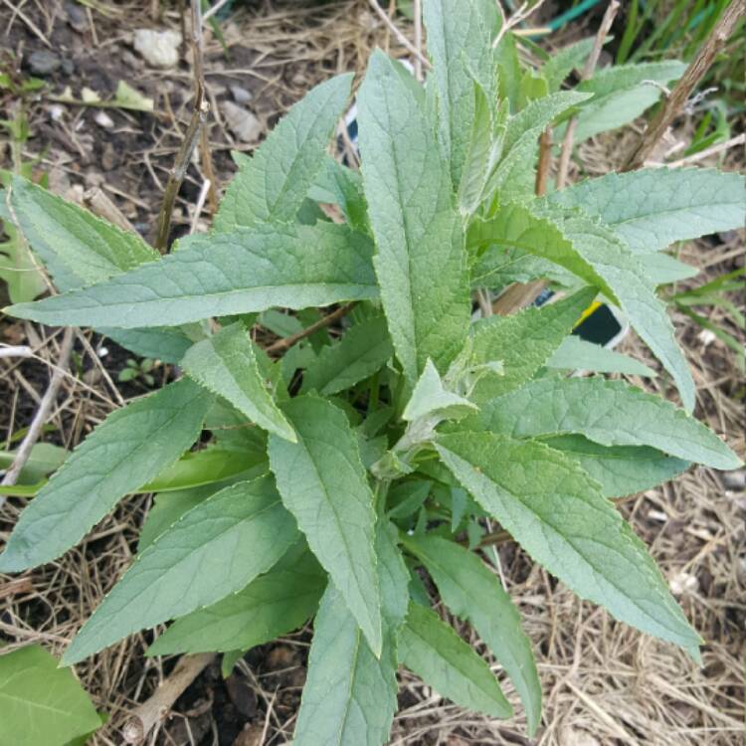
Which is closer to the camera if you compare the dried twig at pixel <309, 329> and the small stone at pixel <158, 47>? The dried twig
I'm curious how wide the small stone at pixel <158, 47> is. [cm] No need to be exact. 2 centimetres
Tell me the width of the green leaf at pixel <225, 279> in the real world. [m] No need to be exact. 0.03 metres
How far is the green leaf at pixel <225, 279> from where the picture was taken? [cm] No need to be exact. 42 centimetres
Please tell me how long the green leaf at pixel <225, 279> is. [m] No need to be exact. 0.13 metres
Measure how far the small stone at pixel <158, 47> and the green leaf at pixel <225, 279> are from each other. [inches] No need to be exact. 11 inches
